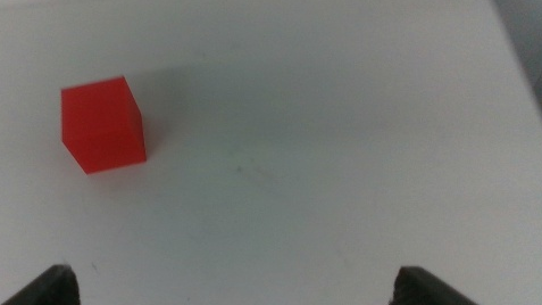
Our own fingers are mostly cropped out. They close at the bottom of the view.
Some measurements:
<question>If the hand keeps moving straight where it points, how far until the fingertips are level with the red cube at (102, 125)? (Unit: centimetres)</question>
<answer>25.3</answer>
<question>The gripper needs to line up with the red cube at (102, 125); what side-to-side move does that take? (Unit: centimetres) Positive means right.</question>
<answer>-8.4</answer>
